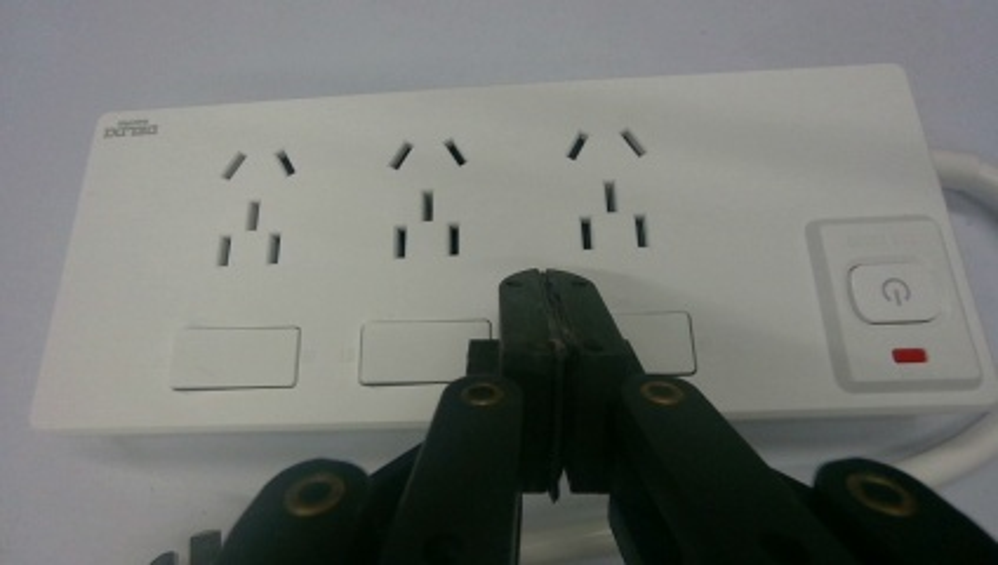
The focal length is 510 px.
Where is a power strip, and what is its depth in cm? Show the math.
Location: (307, 229)
Endpoints: (66, 266), (951, 237)
Span in the image = sqrt((951 - 66)^2 + (266 - 237)^2) = 885 px
Real span ≈ 21.1 cm
Distance from the camera = focal length * real span / span in the image = 510 * 21.1 / 885 = 12.2 cm
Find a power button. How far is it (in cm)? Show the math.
Location: (895, 290)
Endpoints: (853, 294), (937, 294)
Span in the image = 937 - 853 = 84 px
Real span ≈ 1.7 cm
Distance from the camera = focal length * real span / span in the image = 510 * 1.7 / 84 = 10.3 cm
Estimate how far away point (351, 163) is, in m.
0.130
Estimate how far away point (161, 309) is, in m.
0.122
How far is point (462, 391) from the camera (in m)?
0.072
